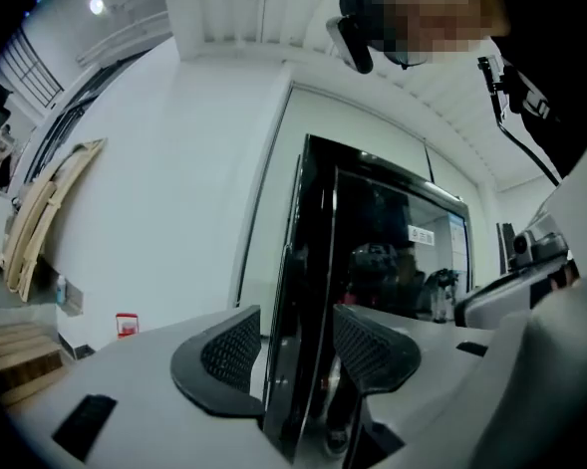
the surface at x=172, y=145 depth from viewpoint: 678 mm
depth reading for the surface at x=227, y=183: 703 mm
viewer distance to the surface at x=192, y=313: 569 mm
